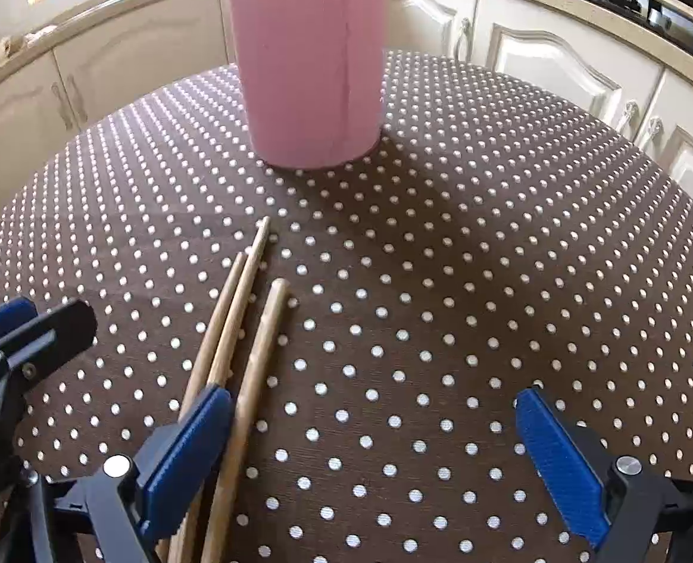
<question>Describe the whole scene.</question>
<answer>A table covered with a dark brown, white-dotted cloth has a pink cylindrical container near its far side and three thin wooden sticks lying on the left. Two blue-padded gripper fingers reach in from the lower left and lower right. Cream cabinets with metal handles stand in the background.</answer>
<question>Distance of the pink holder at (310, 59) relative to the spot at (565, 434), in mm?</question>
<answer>177 mm</answer>
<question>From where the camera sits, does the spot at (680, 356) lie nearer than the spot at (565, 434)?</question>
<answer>no</answer>
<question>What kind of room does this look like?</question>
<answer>A kitchen</answer>
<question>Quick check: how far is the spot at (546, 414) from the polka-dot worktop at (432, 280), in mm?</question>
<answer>76 mm</answer>
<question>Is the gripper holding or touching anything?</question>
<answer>It's not clearly gripping anything; its left finger is right by some thin wooden sticks</answer>
